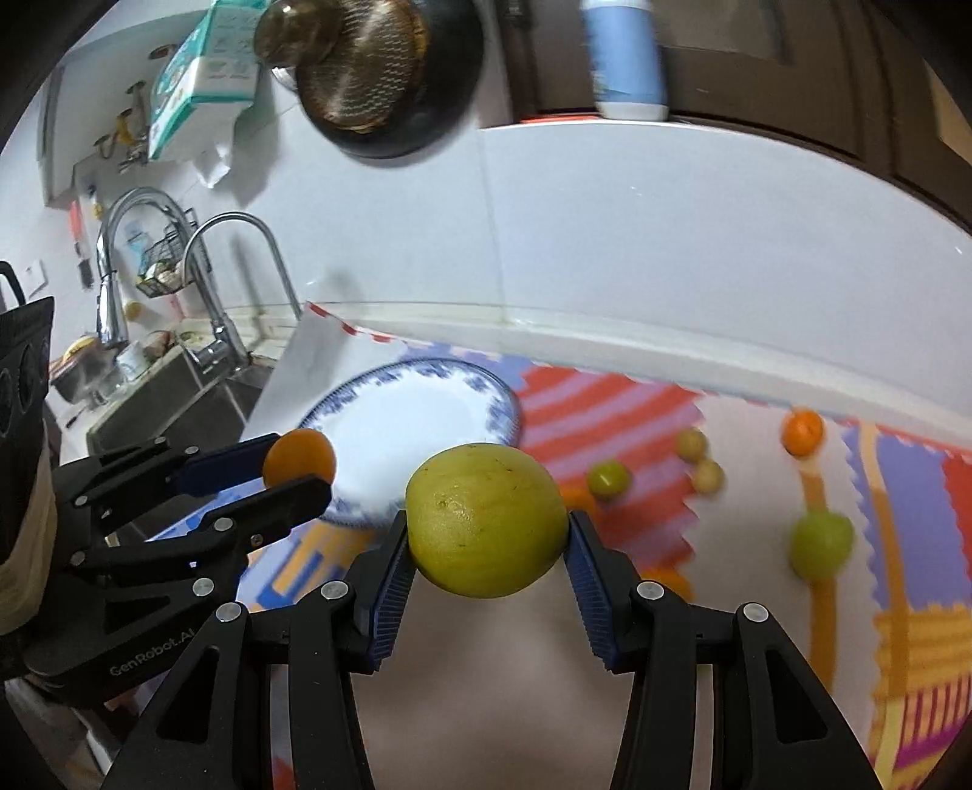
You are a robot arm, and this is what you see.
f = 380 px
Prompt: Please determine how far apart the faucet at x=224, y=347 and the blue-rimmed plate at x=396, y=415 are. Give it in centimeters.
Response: 42.5cm.

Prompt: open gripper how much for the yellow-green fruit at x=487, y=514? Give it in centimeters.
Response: 4.6cm.

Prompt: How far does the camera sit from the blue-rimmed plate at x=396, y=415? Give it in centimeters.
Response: 35.7cm.

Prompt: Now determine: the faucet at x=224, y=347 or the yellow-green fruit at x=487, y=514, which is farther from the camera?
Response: The faucet.

